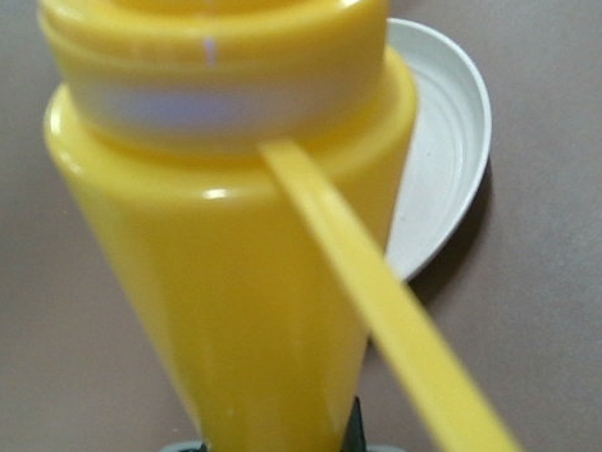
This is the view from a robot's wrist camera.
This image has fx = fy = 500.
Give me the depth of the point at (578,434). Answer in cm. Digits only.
16.9
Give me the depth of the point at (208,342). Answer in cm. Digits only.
7.0
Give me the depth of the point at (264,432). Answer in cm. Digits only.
8.9
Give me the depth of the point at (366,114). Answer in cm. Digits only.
6.3
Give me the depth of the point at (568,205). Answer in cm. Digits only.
21.3
